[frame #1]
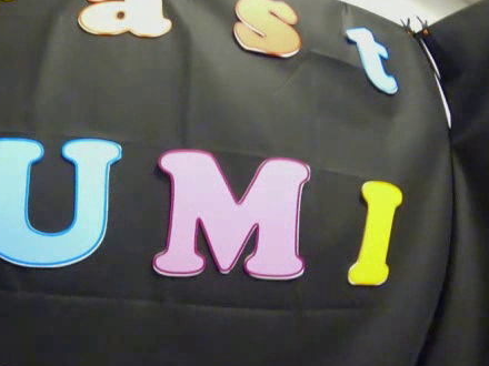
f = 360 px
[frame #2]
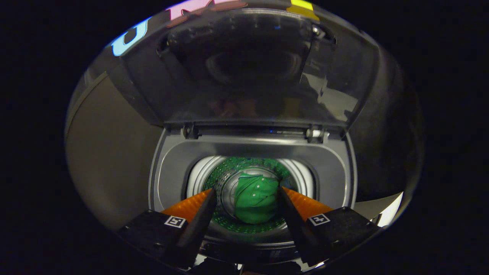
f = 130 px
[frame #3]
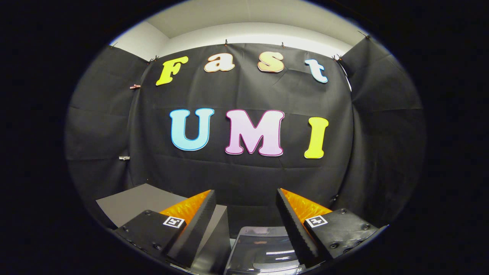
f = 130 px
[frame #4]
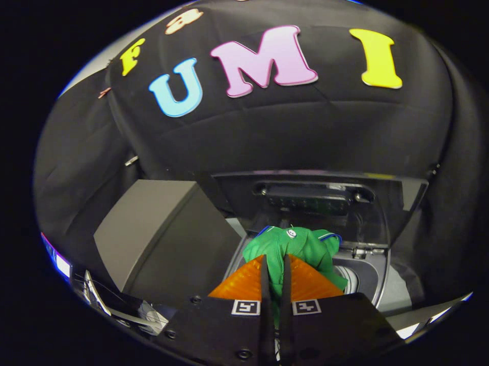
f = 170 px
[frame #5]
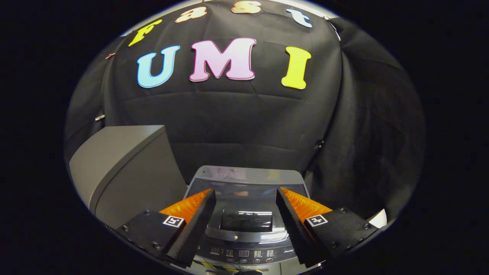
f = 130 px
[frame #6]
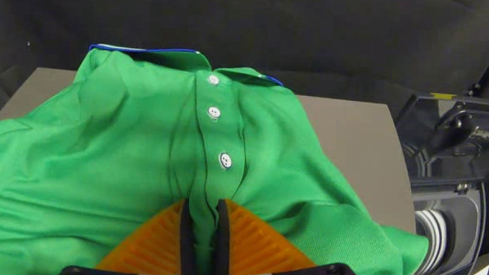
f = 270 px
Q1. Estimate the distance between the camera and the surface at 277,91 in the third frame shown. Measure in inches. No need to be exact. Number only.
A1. 29

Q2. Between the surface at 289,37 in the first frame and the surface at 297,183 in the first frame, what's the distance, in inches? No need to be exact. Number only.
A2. 19

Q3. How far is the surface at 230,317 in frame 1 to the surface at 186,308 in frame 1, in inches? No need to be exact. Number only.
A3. 4

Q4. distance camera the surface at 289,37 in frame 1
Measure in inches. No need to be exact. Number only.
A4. 38

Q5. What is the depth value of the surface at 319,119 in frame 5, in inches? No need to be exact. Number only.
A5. 30

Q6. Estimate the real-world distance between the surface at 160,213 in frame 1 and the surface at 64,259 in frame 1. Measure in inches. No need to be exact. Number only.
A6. 9

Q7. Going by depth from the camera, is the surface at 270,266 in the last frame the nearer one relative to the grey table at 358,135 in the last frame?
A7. yes

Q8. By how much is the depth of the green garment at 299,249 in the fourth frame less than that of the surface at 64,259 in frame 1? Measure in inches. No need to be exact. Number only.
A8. 20

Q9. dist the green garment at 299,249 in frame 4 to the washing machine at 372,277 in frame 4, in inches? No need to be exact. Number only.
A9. 11

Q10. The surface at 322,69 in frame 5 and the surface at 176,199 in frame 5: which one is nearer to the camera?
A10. surface at 176,199 in frame 5

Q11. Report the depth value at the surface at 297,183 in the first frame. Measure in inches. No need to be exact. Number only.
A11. 35

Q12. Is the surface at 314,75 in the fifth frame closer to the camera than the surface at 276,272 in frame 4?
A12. no

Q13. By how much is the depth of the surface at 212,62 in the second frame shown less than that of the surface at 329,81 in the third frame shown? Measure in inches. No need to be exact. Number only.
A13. 24

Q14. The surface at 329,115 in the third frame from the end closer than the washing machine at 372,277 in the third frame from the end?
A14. no

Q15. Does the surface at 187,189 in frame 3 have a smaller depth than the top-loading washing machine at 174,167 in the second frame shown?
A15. no

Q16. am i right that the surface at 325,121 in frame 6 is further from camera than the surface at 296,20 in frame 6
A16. no

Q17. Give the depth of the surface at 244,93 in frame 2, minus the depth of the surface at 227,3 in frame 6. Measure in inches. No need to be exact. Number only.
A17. -15

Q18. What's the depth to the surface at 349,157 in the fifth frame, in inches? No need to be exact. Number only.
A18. 24

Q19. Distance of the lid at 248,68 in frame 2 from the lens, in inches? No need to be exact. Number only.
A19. 5

